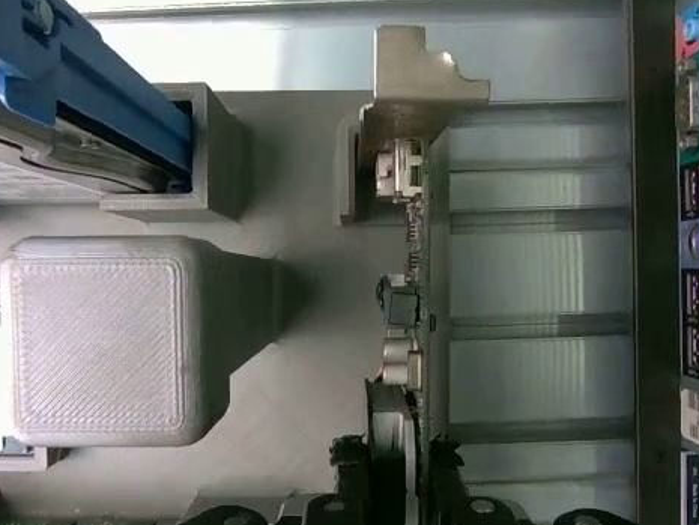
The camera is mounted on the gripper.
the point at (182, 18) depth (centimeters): 22.7
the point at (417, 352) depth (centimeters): 14.7
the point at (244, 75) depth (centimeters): 22.6
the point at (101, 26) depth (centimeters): 22.8
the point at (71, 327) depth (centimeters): 7.7
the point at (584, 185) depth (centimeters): 22.0
